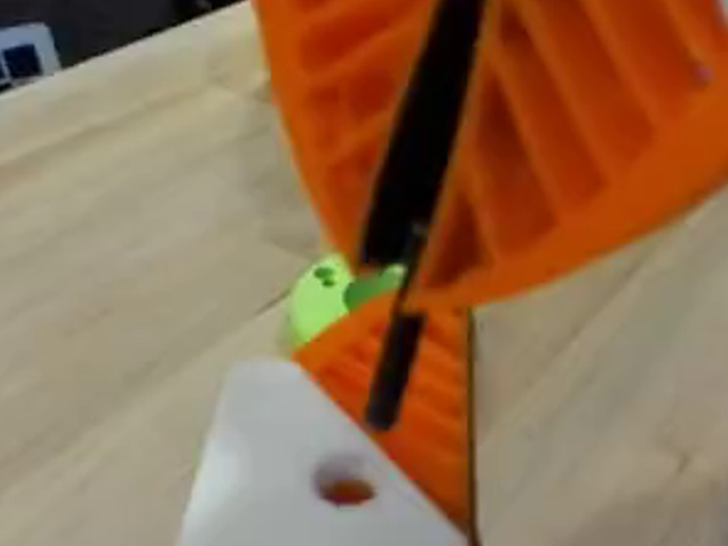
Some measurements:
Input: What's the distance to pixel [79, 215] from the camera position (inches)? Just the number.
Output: 21.0
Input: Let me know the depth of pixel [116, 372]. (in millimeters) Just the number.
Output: 426
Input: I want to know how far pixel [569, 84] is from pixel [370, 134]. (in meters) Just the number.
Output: 0.036
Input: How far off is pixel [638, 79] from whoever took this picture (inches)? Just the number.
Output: 4.1
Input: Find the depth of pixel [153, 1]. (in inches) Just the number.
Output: 130.3
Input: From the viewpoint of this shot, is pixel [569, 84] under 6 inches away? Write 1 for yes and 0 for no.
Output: 1
